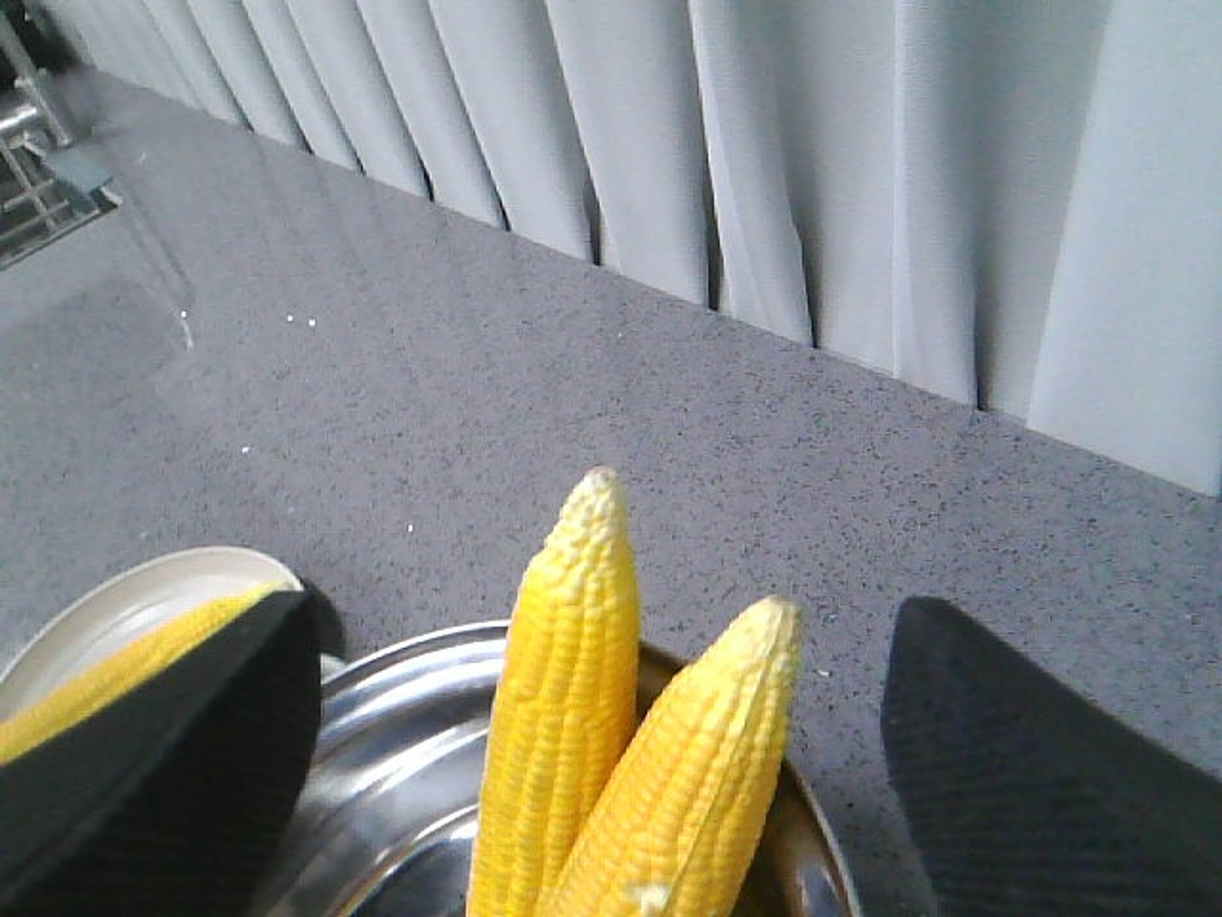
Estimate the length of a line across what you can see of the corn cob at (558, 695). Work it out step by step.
Actual size ≈ 4.1 cm
Endpoints: (499, 687), (632, 705)
Size in the image = √((632 - 499)² + (705 - 687)²) = 134 px
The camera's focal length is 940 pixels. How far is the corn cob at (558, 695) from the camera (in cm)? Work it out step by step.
Depth = focal length · actual size / size in the image = 940 · 4.1 / 134 = 28.8 cm
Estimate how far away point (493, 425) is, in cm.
64.9
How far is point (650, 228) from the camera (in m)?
0.691
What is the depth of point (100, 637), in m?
0.566
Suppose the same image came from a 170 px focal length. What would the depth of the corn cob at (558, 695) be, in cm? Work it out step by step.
Depth = focal length · actual size / size in the image = 170 · 4.1 / 134 = 5.2 cm
